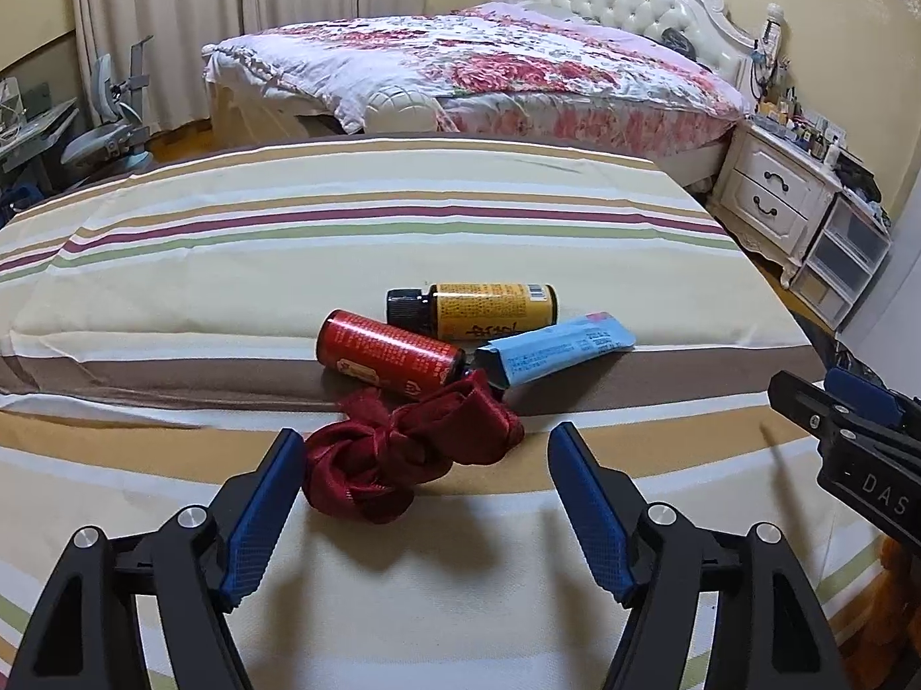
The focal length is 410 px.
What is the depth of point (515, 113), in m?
0.58
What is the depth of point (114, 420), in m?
0.14
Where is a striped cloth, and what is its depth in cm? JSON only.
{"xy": [156, 297], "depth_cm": 19.2}
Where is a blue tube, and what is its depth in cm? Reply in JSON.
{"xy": [553, 347], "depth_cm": 14.4}
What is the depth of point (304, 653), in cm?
9.0
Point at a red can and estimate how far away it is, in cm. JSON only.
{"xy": [388, 353], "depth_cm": 14.5}
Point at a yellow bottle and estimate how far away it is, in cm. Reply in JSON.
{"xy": [477, 307], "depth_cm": 16.4}
